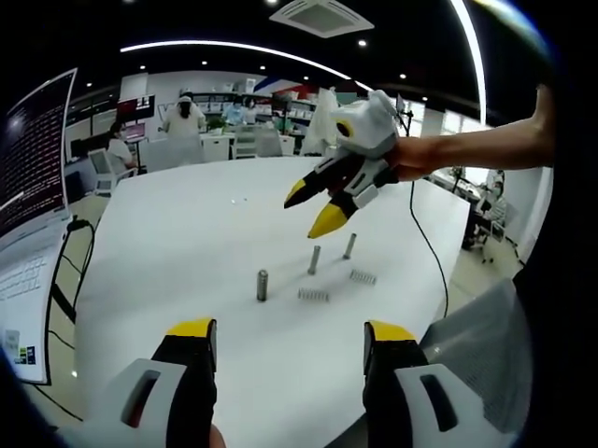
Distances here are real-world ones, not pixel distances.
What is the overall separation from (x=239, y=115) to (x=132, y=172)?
2.998 meters

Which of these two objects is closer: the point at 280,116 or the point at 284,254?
the point at 284,254

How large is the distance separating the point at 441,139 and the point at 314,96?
6.434 meters

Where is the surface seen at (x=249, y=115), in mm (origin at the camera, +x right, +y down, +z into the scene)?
(-1121, -2974, 4304)

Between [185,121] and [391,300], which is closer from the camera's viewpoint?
[391,300]

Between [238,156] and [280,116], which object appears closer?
[238,156]

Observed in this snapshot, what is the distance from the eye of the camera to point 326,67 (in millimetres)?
3710

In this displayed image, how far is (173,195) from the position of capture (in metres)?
0.595

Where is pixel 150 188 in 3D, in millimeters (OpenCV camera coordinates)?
(-587, -182, 643)

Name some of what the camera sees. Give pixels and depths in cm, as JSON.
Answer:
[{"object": "pin", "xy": [263, 285], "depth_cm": 27.5}]

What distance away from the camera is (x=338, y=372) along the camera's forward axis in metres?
0.201

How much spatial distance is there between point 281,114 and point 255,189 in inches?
171.28

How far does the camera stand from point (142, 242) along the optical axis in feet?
1.189

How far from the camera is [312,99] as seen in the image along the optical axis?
516.0cm

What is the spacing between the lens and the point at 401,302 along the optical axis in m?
0.311

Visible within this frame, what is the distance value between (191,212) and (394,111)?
1.741 ft

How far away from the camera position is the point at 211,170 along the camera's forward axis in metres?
0.890

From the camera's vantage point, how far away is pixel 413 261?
426mm
